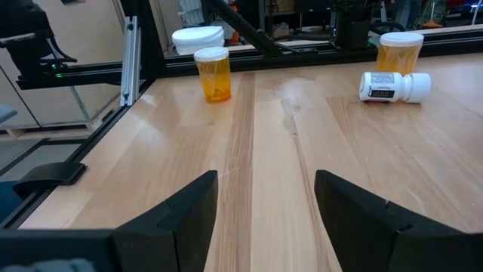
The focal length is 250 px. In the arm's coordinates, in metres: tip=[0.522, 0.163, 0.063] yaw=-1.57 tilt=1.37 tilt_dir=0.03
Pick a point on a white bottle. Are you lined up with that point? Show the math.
White bottle: at (386, 87)
Going straight down, the gripper lands at: (275, 267)
Offset right in the picture ≈ 0.148 m
Offset up in the picture ≈ 0.183 m
Picture right, in the arm's axes = (cos(yaw), sin(yaw)) = (cos(-1.57), sin(-1.57)) = (0.001, -1.000)
Picture up, in the arm's axes = (-sin(yaw), cos(yaw)) = (1.000, 0.001)
Move = offset right * picture right + offset up * picture up = 0.148 * (0.001, -1.000) + 0.183 * (1.000, 0.001) = (0.183, -0.148) m
Goal = tip + move = (0.522, 0.163) + (0.183, -0.148) = (0.705, 0.015) m
Distance to move = sqrt(0.183^2 + (-0.148)^2) = 0.235 m
Lined up (within 0.02 m)? 0.235 >= 0.02, so no
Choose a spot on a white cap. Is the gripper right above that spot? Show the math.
White cap: at (213, 54)
Going straight down, the gripper lands at: (275, 267)
Offset right in the picture ≈ -0.049 m
Offset up in the picture ≈ 0.240 m
Picture right, in the arm's axes = (cos(yaw), sin(yaw)) = (cos(-1.57), sin(-1.57)) = (0.001, -1.000)
Picture up, in the arm's axes = (-sin(yaw), cos(yaw)) = (1.000, 0.001)
Move = offset right * picture right + offset up * picture up = -0.049 * (0.001, -1.000) + 0.240 * (1.000, 0.001) = (0.240, 0.049) m
Goal = tip + move = (0.522, 0.163) + (0.240, 0.049) = (0.762, 0.212) m
Distance to move = sqrt(0.240^2 + 0.049^2) = 0.245 m
Lined up (within 0.02 m)? 0.245 >= 0.02, so no
